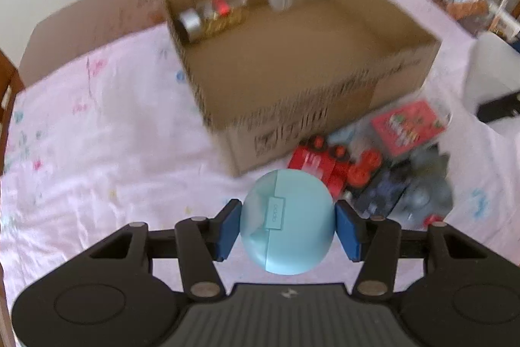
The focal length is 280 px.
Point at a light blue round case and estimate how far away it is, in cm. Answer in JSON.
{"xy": [287, 228], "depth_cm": 12.7}
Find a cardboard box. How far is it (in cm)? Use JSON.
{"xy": [276, 79], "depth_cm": 30.5}
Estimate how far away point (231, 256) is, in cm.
21.4
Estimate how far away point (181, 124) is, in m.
0.280
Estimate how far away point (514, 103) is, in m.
0.154
